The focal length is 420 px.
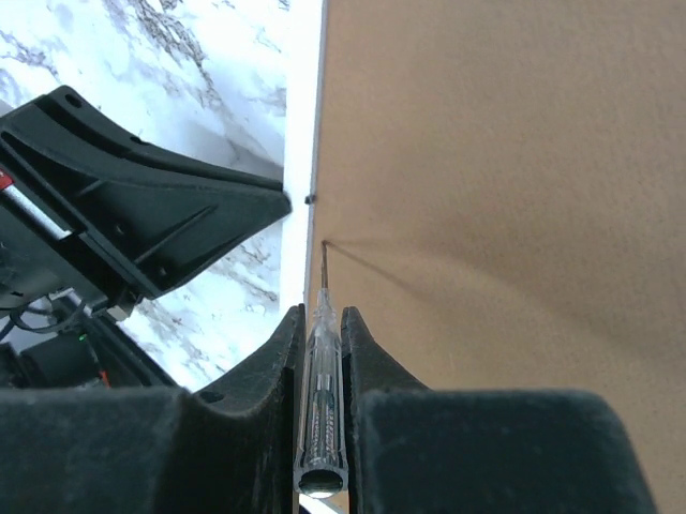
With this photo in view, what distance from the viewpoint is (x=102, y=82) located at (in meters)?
0.322

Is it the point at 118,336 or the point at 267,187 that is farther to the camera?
the point at 118,336

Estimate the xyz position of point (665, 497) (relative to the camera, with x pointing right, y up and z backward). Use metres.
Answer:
(0.127, -0.095, -0.166)

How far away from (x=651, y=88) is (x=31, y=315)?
579 millimetres

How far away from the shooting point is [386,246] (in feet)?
0.660

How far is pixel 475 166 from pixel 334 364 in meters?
0.101

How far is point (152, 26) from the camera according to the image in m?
0.272

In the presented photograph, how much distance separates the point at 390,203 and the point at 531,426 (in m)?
0.165

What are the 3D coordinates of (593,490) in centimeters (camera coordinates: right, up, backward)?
(1.7, -1.6, -2.9)

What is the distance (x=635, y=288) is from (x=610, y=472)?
0.146 metres

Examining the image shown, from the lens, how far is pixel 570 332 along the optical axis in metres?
0.166

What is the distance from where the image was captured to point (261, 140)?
0.250 m

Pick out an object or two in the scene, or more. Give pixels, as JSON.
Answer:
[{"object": "clear-handled screwdriver", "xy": [322, 364]}]

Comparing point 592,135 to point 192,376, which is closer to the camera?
point 592,135

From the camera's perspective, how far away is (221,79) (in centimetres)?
25.3

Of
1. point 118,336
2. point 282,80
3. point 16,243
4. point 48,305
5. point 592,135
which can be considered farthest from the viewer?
point 48,305

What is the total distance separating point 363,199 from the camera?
199 mm

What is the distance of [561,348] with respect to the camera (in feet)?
0.559
